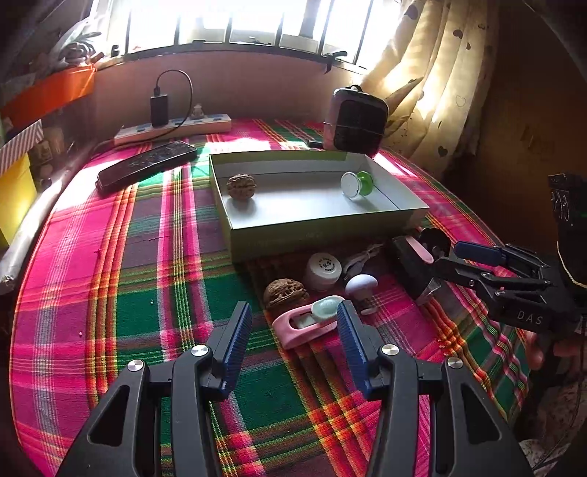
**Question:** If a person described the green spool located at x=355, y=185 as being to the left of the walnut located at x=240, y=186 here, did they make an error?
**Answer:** Yes.

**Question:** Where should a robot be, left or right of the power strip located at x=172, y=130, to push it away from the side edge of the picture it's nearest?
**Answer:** Left.

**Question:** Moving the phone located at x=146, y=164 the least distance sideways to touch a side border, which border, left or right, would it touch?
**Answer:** Left.

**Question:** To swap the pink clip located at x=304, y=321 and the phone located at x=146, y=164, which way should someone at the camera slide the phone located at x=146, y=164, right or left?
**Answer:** Right.

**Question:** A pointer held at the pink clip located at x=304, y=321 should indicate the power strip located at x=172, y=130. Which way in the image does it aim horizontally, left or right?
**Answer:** Left.

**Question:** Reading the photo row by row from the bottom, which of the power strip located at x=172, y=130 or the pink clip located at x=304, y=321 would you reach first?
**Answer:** The pink clip.

